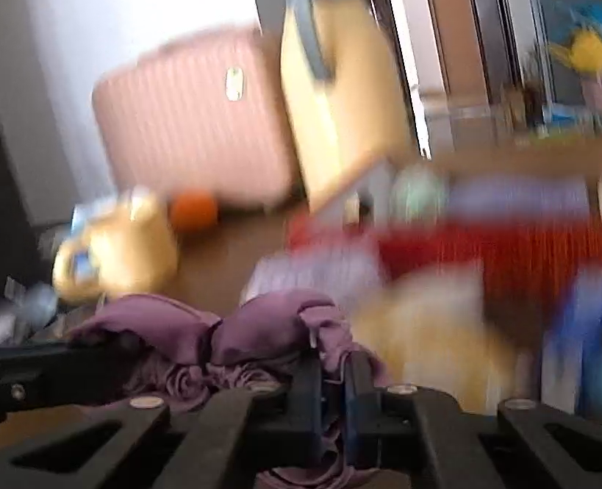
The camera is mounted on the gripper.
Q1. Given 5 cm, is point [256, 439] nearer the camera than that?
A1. No

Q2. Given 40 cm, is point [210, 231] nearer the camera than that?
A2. No

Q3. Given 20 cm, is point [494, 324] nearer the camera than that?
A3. No

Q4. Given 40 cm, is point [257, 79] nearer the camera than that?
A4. No

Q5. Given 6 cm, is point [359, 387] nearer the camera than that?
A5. No

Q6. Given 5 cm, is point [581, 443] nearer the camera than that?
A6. No

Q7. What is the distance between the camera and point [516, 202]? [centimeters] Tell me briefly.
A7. Along the camera's viewing axis, point [516, 202] is 47.3 cm out.

